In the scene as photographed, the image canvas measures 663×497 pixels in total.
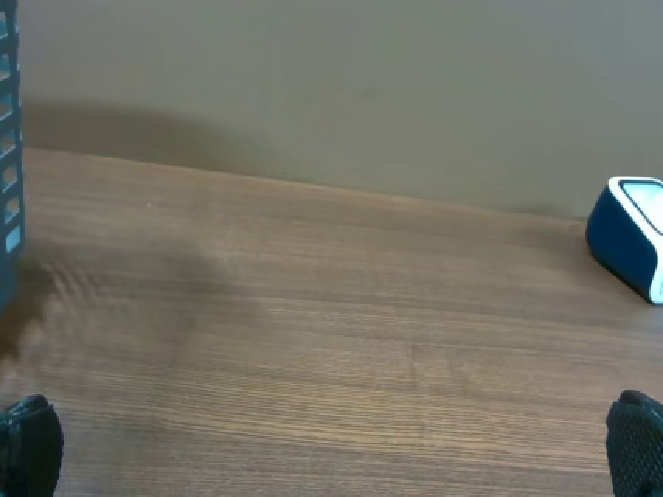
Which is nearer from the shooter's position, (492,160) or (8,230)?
(8,230)

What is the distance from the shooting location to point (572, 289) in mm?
485

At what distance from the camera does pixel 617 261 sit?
1.679 ft

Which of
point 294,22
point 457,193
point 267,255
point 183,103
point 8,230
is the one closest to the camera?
point 8,230

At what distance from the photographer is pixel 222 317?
0.379 m

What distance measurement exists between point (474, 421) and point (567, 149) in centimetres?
40.4

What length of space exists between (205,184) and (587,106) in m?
0.446

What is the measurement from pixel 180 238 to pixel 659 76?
54.4 centimetres

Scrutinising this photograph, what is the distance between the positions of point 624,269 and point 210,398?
1.391ft

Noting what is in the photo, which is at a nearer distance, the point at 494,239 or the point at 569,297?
the point at 569,297

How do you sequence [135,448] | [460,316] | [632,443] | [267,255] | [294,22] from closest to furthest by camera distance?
[632,443] < [135,448] < [460,316] < [267,255] < [294,22]

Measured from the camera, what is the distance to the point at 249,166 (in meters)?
0.616

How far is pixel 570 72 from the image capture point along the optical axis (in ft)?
1.800

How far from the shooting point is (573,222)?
62.5 centimetres

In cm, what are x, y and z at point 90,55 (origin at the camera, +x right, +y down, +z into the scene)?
(-26.2, -21.1, 55.1)

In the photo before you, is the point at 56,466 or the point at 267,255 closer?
the point at 56,466

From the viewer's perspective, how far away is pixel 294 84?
564mm

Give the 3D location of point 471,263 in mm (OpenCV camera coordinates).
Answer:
(140, 15, 500)

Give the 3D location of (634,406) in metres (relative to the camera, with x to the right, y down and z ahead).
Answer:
(0.049, 0.025, 0.079)

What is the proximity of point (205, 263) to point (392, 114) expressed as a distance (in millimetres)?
283

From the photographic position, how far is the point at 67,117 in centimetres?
58.8

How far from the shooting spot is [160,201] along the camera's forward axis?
0.523m

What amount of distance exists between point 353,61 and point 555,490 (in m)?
0.445
